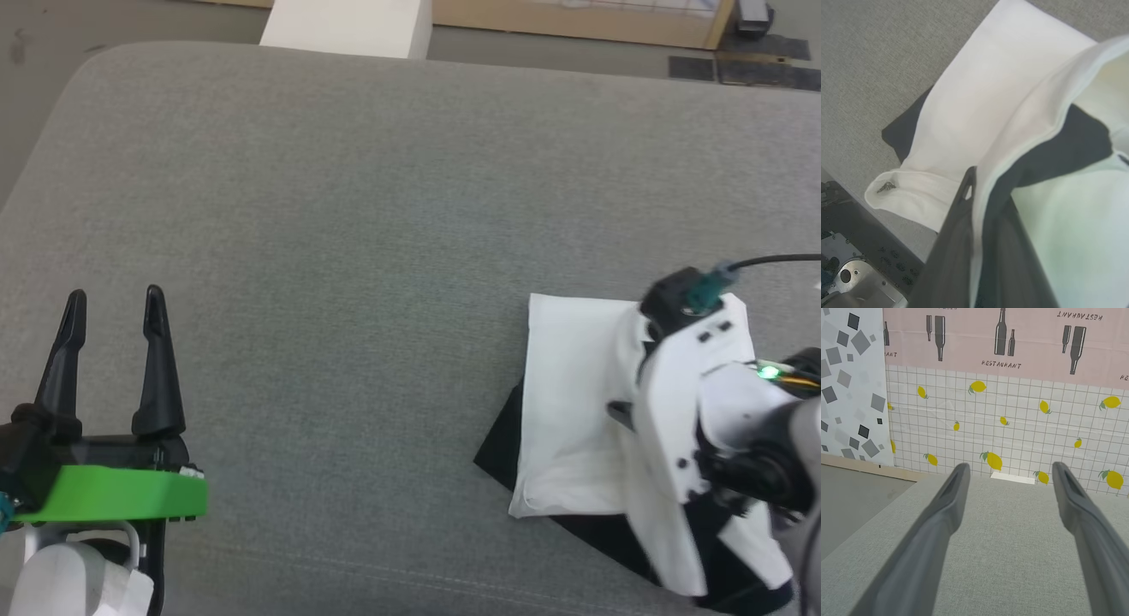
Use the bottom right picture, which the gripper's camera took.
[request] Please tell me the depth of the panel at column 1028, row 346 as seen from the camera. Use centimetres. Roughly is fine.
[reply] About 83 centimetres
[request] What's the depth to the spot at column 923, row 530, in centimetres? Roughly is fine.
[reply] About 7 centimetres
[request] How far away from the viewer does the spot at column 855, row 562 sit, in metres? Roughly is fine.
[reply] About 0.33 metres
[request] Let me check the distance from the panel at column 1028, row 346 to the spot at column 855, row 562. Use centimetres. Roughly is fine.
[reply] About 90 centimetres
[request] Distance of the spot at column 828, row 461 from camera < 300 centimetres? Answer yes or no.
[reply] Yes
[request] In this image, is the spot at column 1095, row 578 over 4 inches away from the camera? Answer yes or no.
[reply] No
